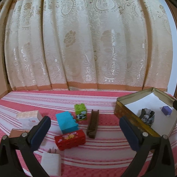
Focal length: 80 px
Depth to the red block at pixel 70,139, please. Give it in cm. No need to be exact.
About 14 centimetres
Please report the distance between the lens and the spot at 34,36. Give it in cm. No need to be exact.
About 29 centimetres
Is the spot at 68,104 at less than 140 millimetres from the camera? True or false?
False
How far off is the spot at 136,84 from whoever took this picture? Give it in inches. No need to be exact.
About 16 inches
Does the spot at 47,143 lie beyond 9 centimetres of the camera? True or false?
True
